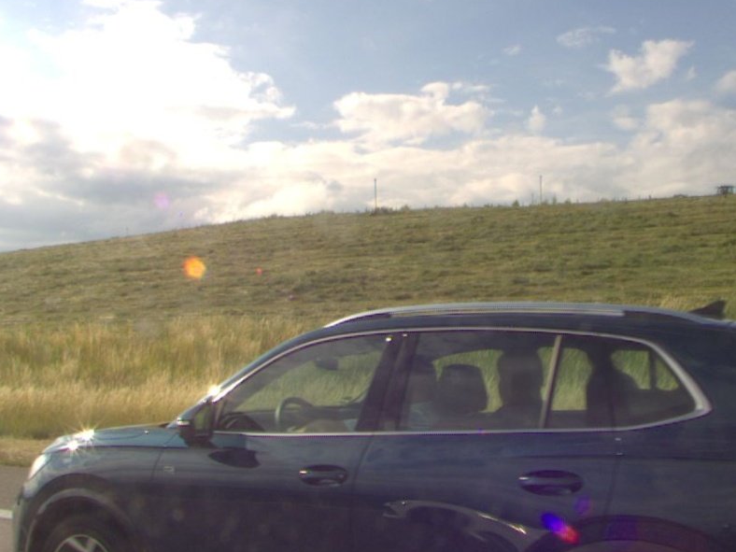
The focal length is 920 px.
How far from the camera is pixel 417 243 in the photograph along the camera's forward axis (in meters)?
65.0

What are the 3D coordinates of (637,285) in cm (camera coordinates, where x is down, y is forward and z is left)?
(40, 3768, -1102)

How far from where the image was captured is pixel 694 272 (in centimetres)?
3901

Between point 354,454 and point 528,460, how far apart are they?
0.71 meters

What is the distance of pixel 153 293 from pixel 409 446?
5073cm

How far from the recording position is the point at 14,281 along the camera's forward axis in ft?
238

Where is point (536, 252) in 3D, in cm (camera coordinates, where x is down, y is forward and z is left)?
(-121, 5224, -956)

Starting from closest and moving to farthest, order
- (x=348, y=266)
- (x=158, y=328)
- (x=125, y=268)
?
(x=158, y=328) → (x=348, y=266) → (x=125, y=268)

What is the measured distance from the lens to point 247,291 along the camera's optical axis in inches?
1930

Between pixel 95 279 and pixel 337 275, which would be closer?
pixel 337 275

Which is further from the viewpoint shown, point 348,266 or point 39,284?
point 39,284

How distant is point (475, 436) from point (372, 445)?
0.42m

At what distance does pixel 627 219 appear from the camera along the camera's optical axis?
64129 millimetres

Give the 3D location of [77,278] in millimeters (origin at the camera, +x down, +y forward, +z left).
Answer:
(266, 66462, 21113)

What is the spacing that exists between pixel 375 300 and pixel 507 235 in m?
22.1

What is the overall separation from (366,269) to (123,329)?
16.4 meters

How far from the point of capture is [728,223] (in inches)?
2197

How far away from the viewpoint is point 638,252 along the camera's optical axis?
4472cm

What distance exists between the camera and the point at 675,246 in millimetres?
44800

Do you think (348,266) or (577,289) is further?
(348,266)

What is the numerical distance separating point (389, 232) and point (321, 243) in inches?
316

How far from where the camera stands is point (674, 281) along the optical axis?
36817 millimetres

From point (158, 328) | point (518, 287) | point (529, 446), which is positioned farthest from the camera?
point (518, 287)
